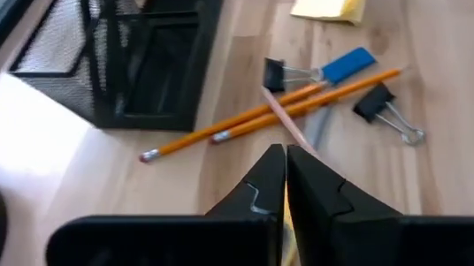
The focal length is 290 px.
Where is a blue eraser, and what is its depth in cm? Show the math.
Location: (356, 59)
Endpoints: (324, 79), (368, 53)
Size in pixels = sqrt((368 - 324)**2 + (79 - 53)**2) = 51 px
Actual size ~ 4.9 cm
Depth = focal length * actual size / size in pixels = 290 * 4.9 / 51 = 27.9 cm
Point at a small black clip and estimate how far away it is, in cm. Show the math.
Location: (377, 99)
Endpoints: (366, 94), (408, 144)
Size in pixels = sqrt((408 - 366)**2 + (144 - 94)**2) = 65 px
Actual size ~ 5.2 cm
Depth = focal length * actual size / size in pixels = 290 * 5.2 / 65 = 23.2 cm
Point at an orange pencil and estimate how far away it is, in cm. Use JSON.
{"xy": [301, 107], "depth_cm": 25.0}
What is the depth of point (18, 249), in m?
0.237
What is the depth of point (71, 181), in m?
0.257
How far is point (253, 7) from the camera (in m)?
0.328
